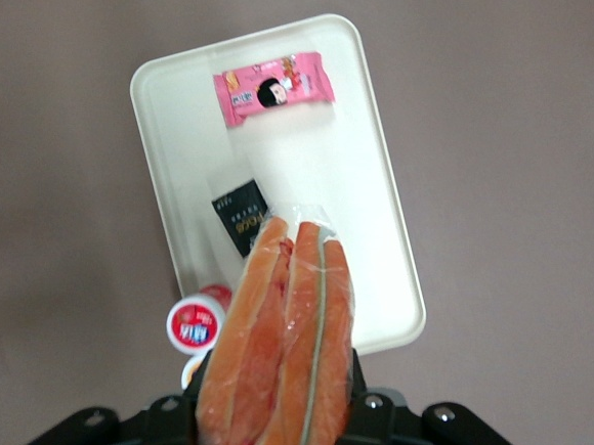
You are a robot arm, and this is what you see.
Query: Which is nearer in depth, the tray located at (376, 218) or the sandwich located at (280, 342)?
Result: The sandwich is nearer the lens.
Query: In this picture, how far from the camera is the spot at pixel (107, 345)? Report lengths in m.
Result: Estimated at 0.470 meters.
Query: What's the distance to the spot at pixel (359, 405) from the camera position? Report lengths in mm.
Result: The depth is 104 millimeters.
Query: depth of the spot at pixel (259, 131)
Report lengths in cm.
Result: The spot at pixel (259, 131) sits about 45.4 centimeters away.
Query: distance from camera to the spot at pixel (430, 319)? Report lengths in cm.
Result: Close to 45.1 centimeters.
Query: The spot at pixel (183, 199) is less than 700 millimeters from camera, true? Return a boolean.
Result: True
